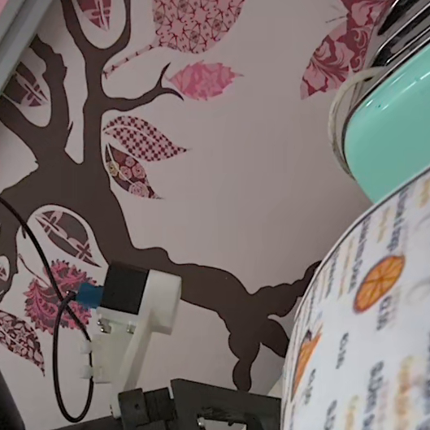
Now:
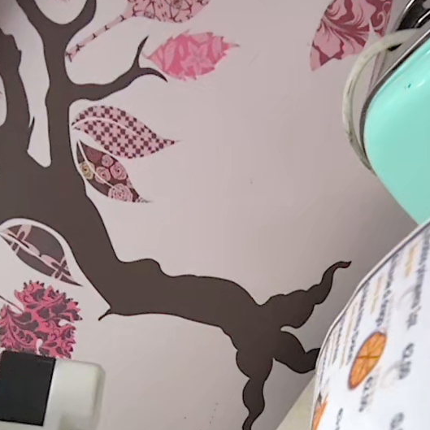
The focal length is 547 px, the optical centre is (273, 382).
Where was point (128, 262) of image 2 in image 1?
[141, 249]
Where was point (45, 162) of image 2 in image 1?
[79, 159]
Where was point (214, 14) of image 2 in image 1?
[224, 49]
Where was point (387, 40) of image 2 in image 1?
[363, 74]
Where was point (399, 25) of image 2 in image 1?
[372, 64]
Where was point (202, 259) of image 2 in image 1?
[204, 251]
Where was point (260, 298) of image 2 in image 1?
[251, 288]
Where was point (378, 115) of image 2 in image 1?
[355, 128]
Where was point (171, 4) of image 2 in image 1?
[190, 38]
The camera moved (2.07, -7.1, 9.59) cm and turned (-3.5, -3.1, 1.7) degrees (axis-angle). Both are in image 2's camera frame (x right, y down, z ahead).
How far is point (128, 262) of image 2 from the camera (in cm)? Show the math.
Same point in image 1: (141, 249)
Lens distortion: small, but non-square pixels can throw off triangulation
Estimated depth ≈ 55.9 cm
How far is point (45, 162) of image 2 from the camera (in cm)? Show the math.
Same point in image 1: (79, 159)
Lens distortion: small, but non-square pixels can throw off triangulation
Estimated depth ≈ 50.3 cm
